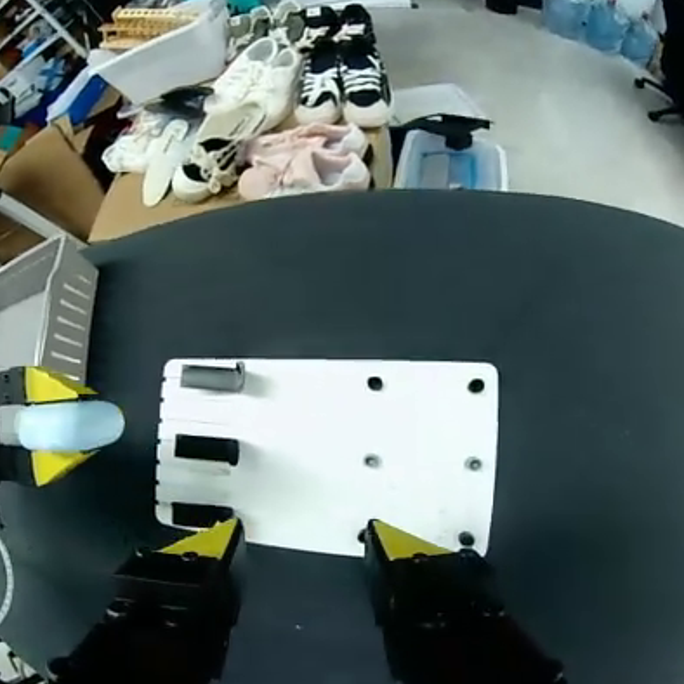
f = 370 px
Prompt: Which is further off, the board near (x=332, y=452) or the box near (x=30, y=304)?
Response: the box

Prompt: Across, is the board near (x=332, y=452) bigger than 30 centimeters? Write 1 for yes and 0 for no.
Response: 0

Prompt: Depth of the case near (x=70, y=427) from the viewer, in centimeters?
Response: around 14.1 centimeters

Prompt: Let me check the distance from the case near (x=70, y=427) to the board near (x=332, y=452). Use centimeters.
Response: around 19.8 centimeters

